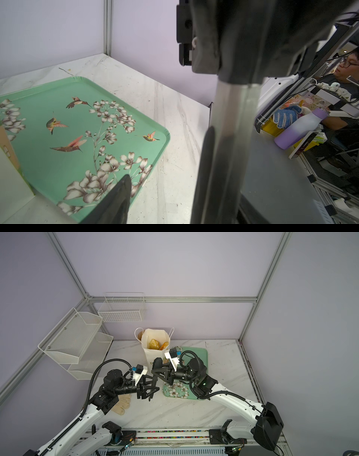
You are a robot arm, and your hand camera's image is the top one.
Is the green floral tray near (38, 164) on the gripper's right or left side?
left
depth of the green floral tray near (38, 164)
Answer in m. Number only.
0.28
